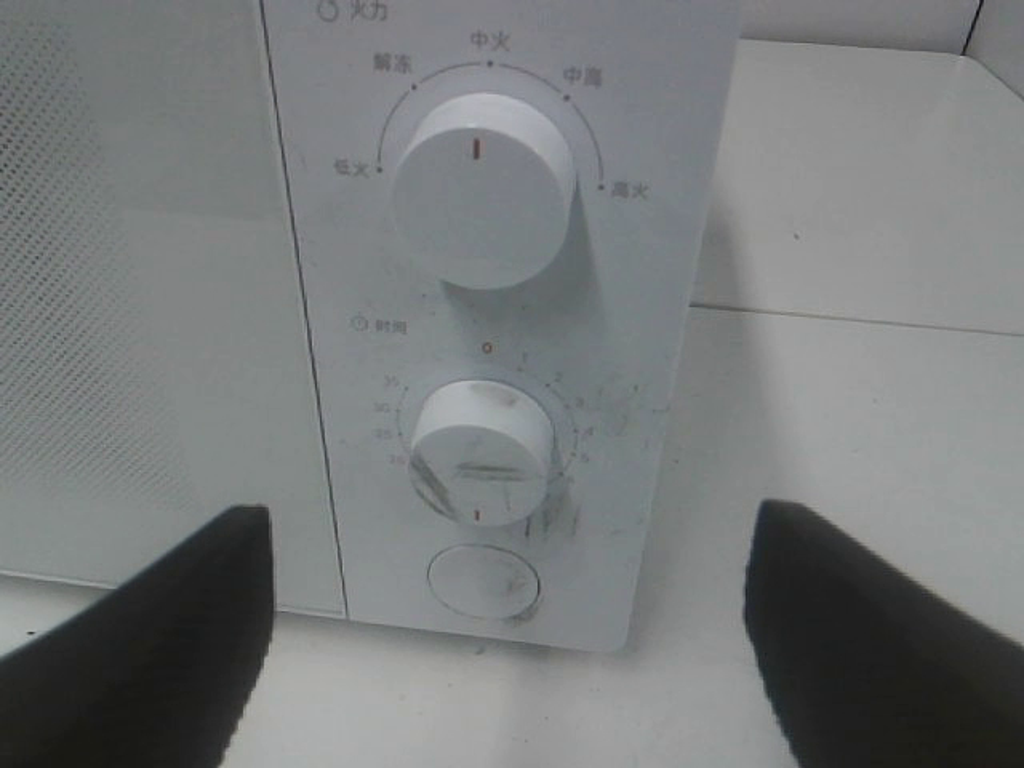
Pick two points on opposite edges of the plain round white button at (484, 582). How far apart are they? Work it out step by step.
True size ~ 3.5 cm
Edge pixels: (429, 570), (539, 595)
Apparent size = sqrt((539 - 429)**2 + (595 - 570)**2) = 113 px
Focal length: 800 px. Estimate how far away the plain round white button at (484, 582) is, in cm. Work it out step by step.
Depth = focal length * true size / apparent size = 800 * 3.5 / 113 = 24.8 cm
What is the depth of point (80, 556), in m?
0.27
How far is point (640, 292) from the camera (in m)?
0.18
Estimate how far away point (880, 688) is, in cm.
8.5
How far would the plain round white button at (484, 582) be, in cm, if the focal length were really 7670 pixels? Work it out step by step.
Depth = focal length * true size / apparent size = 7670 * 3.5 / 113 = 237.6 cm
